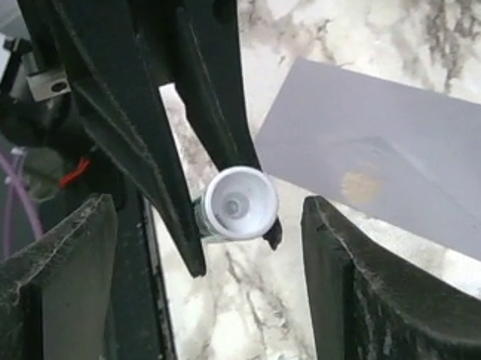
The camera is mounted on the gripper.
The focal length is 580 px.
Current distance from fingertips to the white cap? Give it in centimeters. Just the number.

1.0

